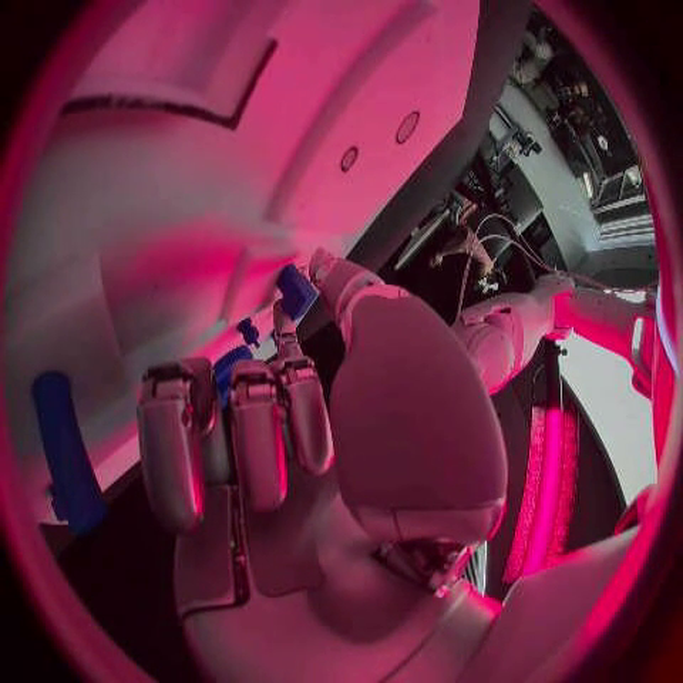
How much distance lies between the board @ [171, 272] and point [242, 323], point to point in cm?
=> 9.0
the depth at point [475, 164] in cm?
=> 35.7
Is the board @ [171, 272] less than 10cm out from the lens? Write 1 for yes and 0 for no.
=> 1
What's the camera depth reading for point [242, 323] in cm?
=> 14.7
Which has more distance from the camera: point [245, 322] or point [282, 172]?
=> point [245, 322]
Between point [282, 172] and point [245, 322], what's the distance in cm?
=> 10.4
